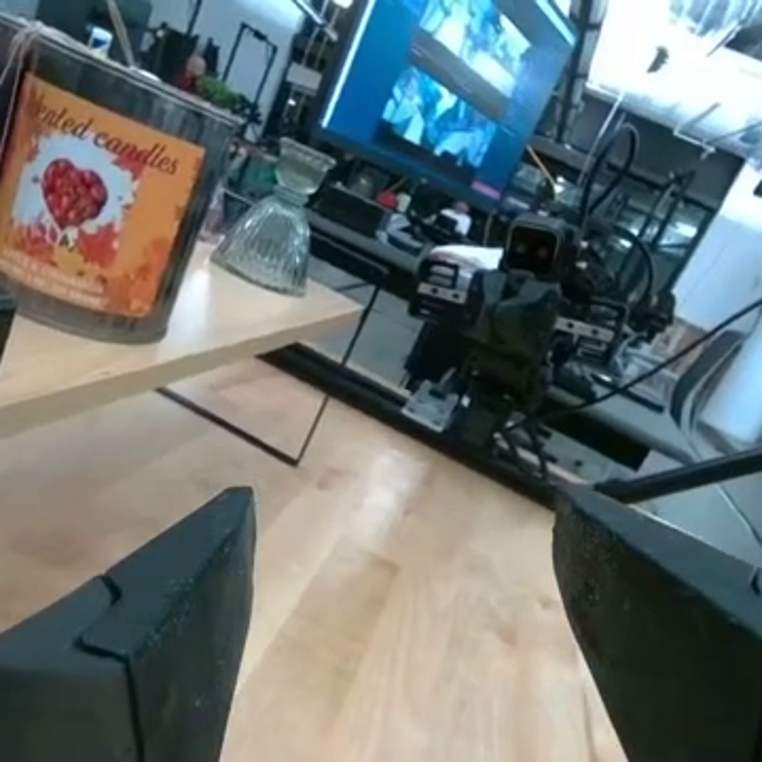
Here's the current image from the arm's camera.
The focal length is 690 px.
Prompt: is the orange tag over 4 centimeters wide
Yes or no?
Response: Yes

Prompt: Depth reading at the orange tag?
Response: 22.7 centimeters

